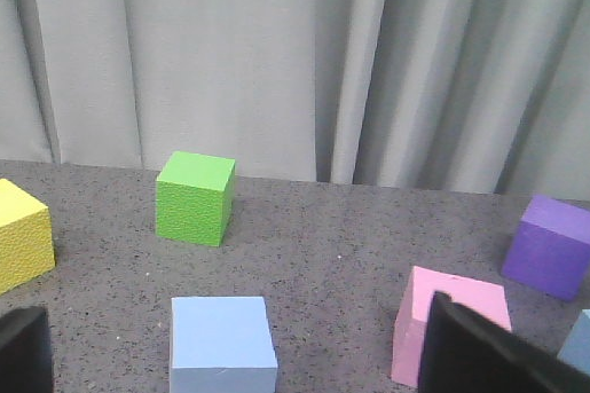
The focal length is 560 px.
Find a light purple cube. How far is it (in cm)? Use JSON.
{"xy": [557, 241], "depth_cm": 46.8}
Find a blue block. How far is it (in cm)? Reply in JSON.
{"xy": [223, 367], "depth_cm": 31.3}
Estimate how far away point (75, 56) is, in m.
0.545
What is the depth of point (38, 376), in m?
0.094
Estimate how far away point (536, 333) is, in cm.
44.7
